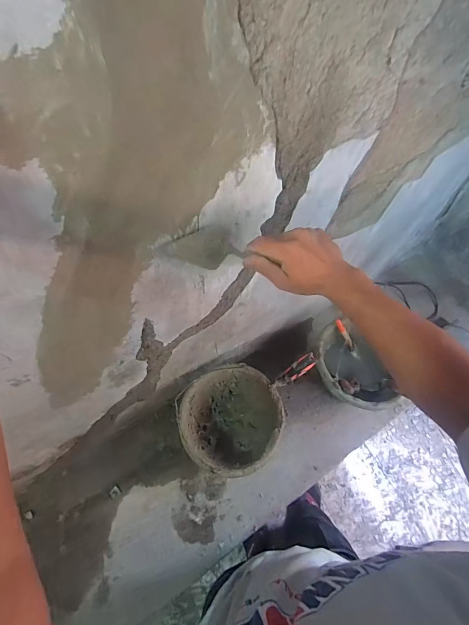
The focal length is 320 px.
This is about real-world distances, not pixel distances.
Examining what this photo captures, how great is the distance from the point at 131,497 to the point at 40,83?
90.7 centimetres

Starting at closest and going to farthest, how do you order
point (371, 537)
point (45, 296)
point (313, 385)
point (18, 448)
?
point (45, 296) < point (18, 448) < point (313, 385) < point (371, 537)

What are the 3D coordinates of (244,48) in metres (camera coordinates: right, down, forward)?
(0.010, -0.247, 0.304)

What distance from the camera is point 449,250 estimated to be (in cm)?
111.7

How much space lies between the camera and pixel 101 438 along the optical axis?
860 millimetres

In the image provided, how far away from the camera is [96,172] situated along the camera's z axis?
31.9 cm

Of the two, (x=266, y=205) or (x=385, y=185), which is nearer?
(x=266, y=205)

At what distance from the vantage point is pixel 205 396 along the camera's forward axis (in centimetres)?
90.9

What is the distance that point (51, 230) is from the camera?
13.35 inches

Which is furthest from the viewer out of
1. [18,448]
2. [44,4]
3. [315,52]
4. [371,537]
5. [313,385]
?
[371,537]

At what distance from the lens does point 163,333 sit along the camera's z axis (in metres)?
0.64

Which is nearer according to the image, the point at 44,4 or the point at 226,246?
the point at 44,4

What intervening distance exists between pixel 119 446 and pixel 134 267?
62.7cm

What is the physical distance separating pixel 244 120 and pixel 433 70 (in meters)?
0.36

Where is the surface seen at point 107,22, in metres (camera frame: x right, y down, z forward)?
(-0.092, -0.211, 0.235)

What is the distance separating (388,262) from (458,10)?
0.77m

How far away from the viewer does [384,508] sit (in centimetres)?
136.3

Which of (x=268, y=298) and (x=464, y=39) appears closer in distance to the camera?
(x=464, y=39)

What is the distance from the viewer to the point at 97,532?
0.81 metres

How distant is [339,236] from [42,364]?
2.145 feet

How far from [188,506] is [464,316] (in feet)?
3.60

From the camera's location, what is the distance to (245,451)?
2.791 ft

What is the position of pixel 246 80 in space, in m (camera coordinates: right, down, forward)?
(0.012, -0.235, 0.330)
